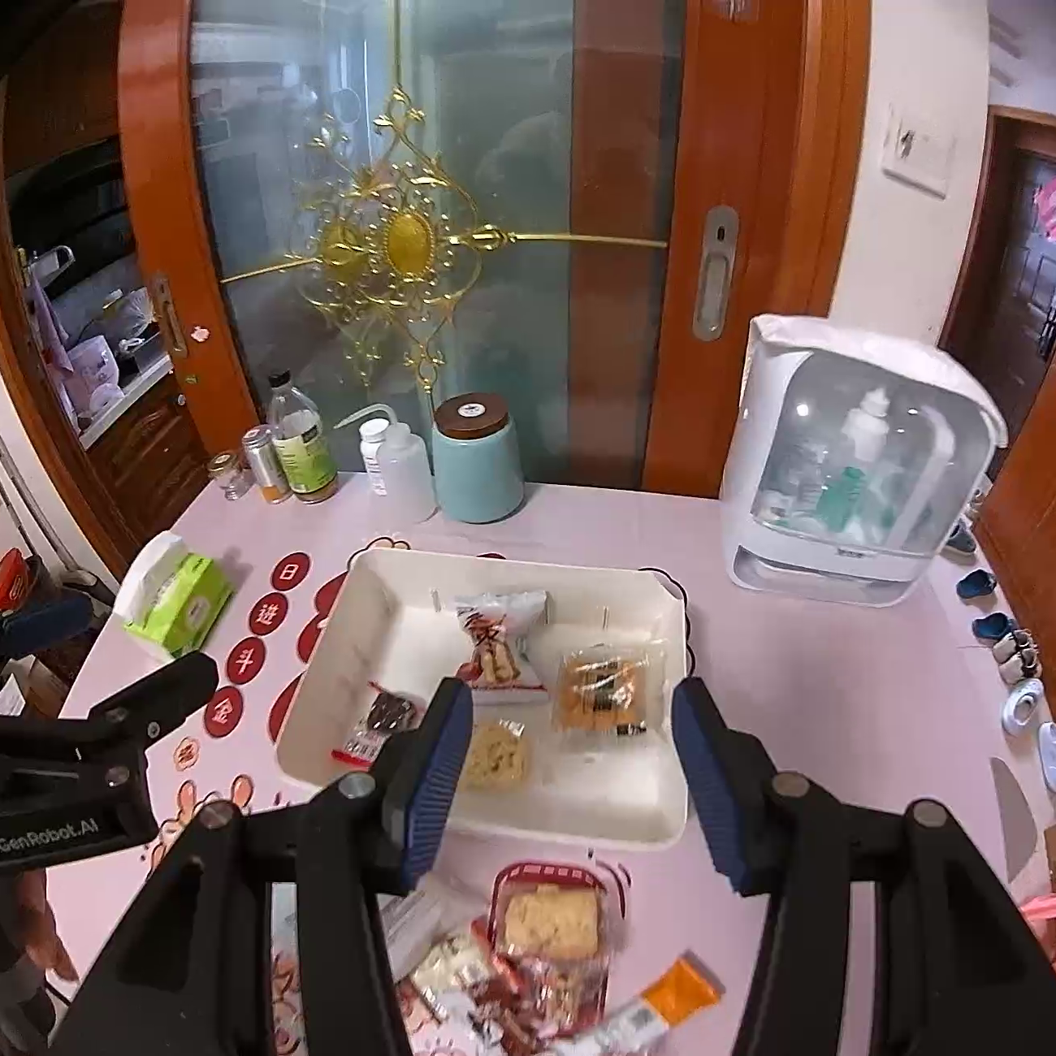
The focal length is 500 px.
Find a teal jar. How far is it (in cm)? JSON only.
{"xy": [477, 452], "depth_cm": 54.2}
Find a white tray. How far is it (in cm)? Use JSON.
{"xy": [391, 632], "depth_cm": 50.0}
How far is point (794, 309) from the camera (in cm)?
45.5
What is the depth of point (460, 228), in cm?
45.8
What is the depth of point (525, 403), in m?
0.644
